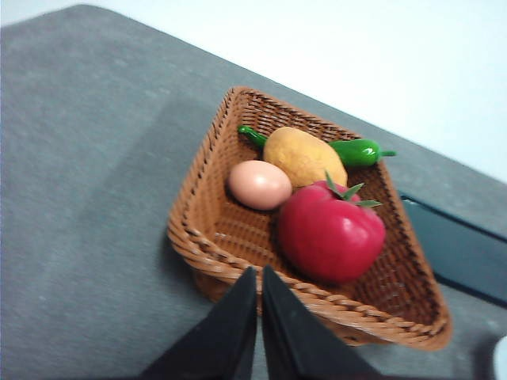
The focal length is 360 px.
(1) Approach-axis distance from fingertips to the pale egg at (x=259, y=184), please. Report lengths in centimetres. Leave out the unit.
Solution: 18.7
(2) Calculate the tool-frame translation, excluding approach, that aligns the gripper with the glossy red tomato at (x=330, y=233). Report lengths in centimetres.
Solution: 4.9 to the right and 4.5 down
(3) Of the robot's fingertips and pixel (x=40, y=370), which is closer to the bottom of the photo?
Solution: pixel (x=40, y=370)
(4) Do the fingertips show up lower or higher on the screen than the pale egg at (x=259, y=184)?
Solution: lower
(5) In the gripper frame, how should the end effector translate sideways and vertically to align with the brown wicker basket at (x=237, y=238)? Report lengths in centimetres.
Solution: 1.9 to the left and 7.0 down
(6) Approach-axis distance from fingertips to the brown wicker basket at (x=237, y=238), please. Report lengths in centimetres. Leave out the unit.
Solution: 15.9
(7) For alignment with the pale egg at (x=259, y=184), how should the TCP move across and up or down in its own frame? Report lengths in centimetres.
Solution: 0.1 to the left and 3.2 down
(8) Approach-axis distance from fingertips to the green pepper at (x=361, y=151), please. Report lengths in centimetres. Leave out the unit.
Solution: 28.6
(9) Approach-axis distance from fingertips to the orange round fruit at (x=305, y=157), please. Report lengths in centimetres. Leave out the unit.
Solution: 23.0
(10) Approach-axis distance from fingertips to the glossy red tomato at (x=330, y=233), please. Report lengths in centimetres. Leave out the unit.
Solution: 12.0
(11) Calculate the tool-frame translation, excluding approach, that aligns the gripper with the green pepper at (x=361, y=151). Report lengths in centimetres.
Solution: 11.3 to the right and 2.9 down
